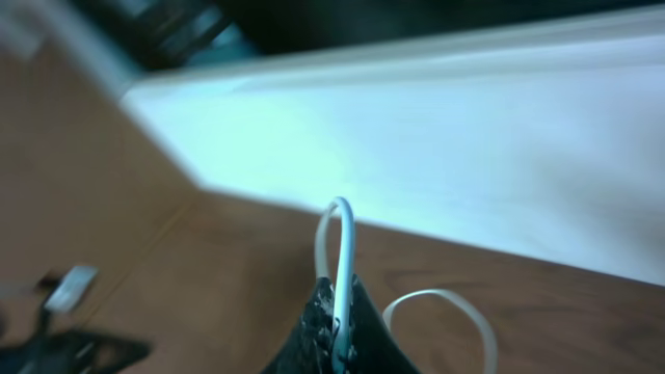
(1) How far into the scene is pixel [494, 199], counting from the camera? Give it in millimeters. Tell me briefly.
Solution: The camera is separated from pixel [494, 199] by 494mm.
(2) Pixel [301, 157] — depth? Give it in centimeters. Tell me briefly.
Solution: The depth of pixel [301, 157] is 65.7cm.
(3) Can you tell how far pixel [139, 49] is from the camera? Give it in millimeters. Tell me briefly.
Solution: The depth of pixel [139, 49] is 785mm.
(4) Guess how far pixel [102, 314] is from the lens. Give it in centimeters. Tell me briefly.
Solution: Seen from the camera, pixel [102, 314] lies at a depth of 88.0cm.
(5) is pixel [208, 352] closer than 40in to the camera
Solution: yes
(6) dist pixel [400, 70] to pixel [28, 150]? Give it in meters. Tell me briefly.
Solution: Pixel [400, 70] and pixel [28, 150] are 0.824m apart.
